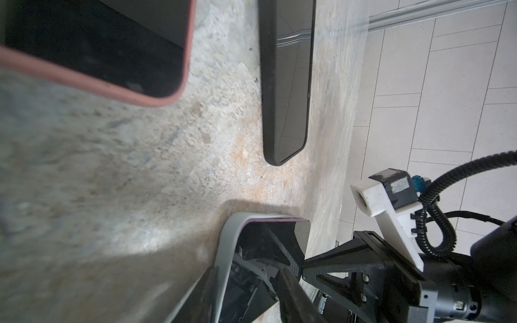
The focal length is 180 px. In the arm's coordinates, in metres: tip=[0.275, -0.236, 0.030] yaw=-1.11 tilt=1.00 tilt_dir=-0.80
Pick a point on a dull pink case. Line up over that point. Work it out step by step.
Dull pink case: pixel (97, 50)
Where the gripper would land: (229, 267)
Gap right in the image ~ -0.047 m
Gap up in the image ~ 0.088 m
Image right, in the arm's axes = (cos(yaw), sin(yaw)) = (cos(-1.11), sin(-1.11)) = (0.445, -0.896)
Image up, in the arm's axes = (-sin(yaw), cos(yaw)) = (0.896, 0.445)
Move = gap right * image right + gap up * image up = -0.047 * (0.445, -0.896) + 0.088 * (0.896, 0.445) = (0.058, 0.081) m
New position = tip + move = (0.275, -0.236) + (0.058, 0.081) = (0.333, -0.155) m
Length of the move = sqrt(0.058**2 + 0.081**2) = 0.100 m
Lined up to begin with (within 0.02 m)? 0.100 >= 0.02, so no
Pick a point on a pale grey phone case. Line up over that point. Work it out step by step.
Pale grey phone case: pixel (227, 240)
Where the gripper would land: (229, 267)
Gap right in the image ~ 0.004 m
Gap up in the image ~ 0.013 m
Image right, in the arm's axes = (cos(yaw), sin(yaw)) = (cos(-1.11), sin(-1.11)) = (0.445, -0.896)
Image up, in the arm's axes = (-sin(yaw), cos(yaw)) = (0.896, 0.445)
Move = gap right * image right + gap up * image up = 0.004 * (0.445, -0.896) + 0.013 * (0.896, 0.445) = (0.013, 0.002) m
New position = tip + move = (0.275, -0.236) + (0.013, 0.002) = (0.288, -0.234) m
Length of the move = sqrt(0.013**2 + 0.002**2) = 0.013 m
Lined up to begin with (within 0.02 m)? 0.013 < 0.02, so yes
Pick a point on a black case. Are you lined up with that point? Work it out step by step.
Black case: pixel (288, 78)
Where the gripper would land: (229, 267)
Gap right in the image ~ 0.067 m
Gap up in the image ~ 0.105 m
Image right, in the arm's axes = (cos(yaw), sin(yaw)) = (cos(-1.11), sin(-1.11)) = (0.445, -0.896)
Image up, in the arm's axes = (-sin(yaw), cos(yaw)) = (0.896, 0.445)
Move = gap right * image right + gap up * image up = 0.067 * (0.445, -0.896) + 0.105 * (0.896, 0.445) = (0.124, -0.013) m
New position = tip + move = (0.275, -0.236) + (0.124, -0.013) = (0.399, -0.249) m
Length of the move = sqrt(0.124**2 + (-0.013)**2) = 0.125 m
Lined up (within 0.02 m)? 0.125 >= 0.02, so no
